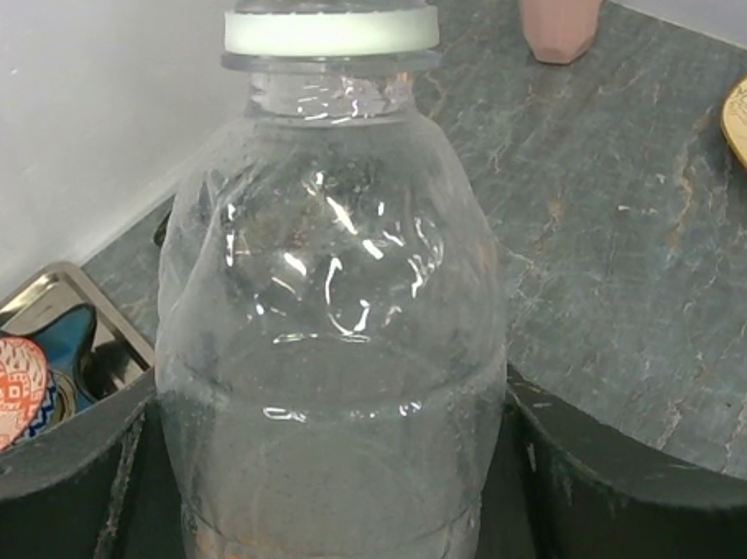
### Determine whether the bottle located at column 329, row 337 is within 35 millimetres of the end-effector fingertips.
no

